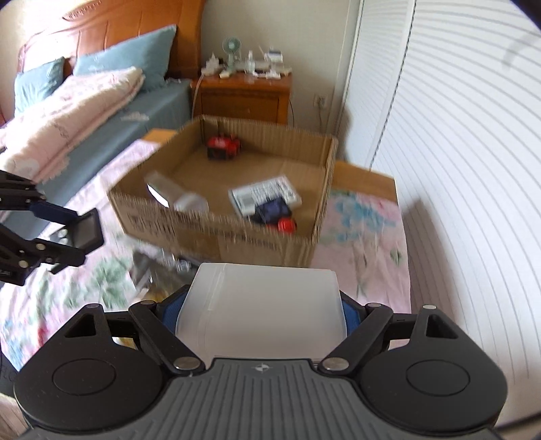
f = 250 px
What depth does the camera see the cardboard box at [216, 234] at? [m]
About 0.252 m.
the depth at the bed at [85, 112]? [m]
About 0.681 m.
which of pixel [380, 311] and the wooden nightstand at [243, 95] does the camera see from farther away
The wooden nightstand at [243, 95].
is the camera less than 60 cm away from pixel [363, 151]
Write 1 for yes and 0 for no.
0
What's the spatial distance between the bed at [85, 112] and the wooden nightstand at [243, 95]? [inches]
About 27.6 in.
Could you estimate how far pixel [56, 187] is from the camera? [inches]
About 20.4 in.
